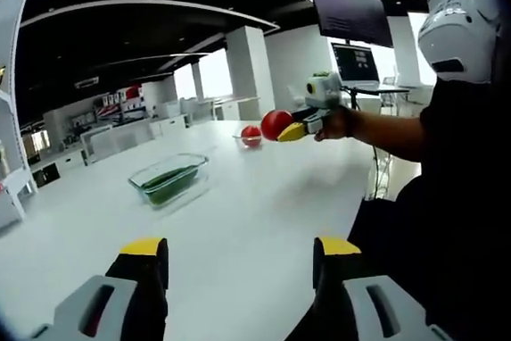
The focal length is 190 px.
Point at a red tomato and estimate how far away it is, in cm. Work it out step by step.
Position in the image: (276, 121)
Endpoints: (263, 135), (286, 111)
Apparent span = sqrt((286 - 263)**2 + (135 - 111)**2) = 33 px
True span ~ 6.6 cm
Distance from the camera = focal length * true span / apparent span = 190 * 6.6 / 33 = 38.0 cm
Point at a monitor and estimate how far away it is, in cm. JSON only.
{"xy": [355, 60], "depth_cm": 83.7}
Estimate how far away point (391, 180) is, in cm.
145.4
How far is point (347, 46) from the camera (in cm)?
82.7
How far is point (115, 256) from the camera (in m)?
0.226
